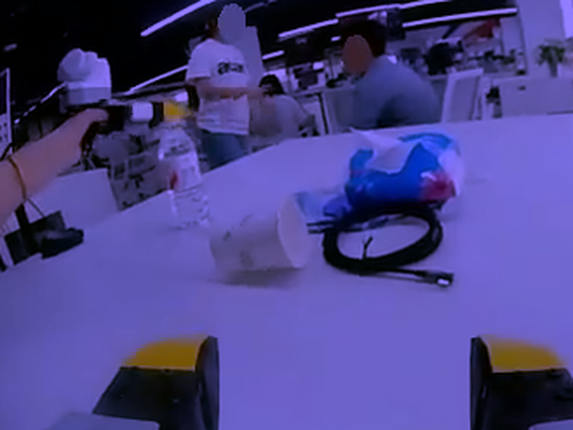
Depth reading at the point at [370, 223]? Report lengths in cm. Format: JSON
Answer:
{"answer_cm": 41.5}
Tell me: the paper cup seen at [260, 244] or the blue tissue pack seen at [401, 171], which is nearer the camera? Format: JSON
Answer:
{"answer": "paper cup"}
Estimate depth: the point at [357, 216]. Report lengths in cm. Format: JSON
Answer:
{"answer_cm": 43.0}
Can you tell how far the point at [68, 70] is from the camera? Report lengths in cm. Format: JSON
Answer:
{"answer_cm": 38.6}
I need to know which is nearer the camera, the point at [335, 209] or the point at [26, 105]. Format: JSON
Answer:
{"answer": "point at [335, 209]"}
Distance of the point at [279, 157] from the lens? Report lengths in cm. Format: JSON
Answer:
{"answer_cm": 101.5}
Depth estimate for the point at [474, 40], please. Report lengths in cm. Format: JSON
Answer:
{"answer_cm": 467.2}
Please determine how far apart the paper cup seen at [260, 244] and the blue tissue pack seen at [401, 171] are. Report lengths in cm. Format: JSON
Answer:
{"answer_cm": 18.1}
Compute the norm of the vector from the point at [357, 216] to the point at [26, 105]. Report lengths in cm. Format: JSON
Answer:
{"answer_cm": 655.9}
